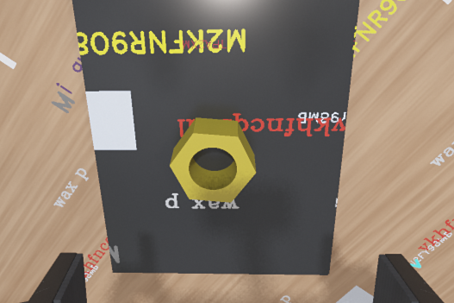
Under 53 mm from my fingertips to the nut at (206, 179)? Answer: No
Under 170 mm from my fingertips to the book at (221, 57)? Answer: Yes
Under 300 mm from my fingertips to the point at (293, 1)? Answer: Yes
